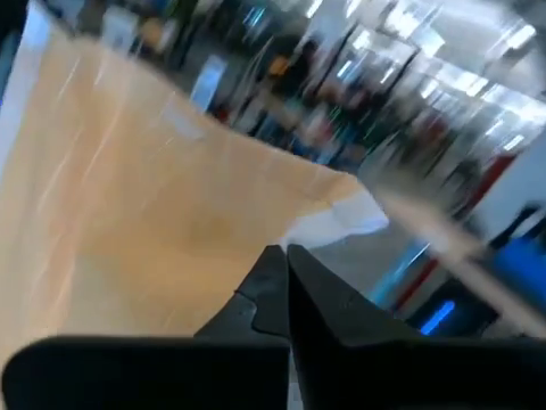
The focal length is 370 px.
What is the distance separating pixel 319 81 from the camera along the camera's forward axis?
3.995m

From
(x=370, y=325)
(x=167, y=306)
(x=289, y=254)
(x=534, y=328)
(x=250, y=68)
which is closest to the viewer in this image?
(x=370, y=325)

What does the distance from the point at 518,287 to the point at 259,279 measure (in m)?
2.564

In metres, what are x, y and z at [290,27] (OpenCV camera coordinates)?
(0.180, -1.861, 3.890)

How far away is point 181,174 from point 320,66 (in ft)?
13.416

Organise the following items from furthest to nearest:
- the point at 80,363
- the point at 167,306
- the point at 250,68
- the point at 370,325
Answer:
the point at 250,68
the point at 167,306
the point at 370,325
the point at 80,363

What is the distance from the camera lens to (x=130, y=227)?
0.581 feet

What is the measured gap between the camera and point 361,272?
3245mm

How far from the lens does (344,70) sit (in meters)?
3.994

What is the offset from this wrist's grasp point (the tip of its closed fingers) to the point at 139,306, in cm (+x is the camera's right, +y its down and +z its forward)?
(-5.9, 2.5, 4.3)

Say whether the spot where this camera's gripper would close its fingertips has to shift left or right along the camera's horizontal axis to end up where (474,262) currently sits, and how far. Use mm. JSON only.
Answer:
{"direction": "right", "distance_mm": 1168}

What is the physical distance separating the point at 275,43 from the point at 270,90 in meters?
0.483

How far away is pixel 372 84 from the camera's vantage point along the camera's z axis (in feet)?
13.213

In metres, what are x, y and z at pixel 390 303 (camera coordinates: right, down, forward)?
(0.913, 0.768, 2.946)

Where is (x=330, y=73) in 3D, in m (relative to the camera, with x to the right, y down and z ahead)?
(0.606, -1.404, 3.989)

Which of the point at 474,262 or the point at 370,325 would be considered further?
the point at 474,262

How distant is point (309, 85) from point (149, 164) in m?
4.030

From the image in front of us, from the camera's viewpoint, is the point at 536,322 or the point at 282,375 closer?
the point at 282,375

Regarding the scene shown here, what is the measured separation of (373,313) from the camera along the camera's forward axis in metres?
0.068

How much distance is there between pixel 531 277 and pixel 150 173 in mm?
2943

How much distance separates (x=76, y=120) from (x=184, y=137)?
0.191 ft

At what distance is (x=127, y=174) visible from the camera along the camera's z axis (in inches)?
7.37

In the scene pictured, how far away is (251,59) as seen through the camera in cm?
392.0

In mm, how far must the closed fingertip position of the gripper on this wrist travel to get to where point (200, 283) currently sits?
65

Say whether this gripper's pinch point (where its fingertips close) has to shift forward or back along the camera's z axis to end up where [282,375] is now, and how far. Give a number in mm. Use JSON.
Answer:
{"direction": "back", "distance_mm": 75}

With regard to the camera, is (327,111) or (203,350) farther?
(327,111)

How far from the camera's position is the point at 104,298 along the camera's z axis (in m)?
0.154
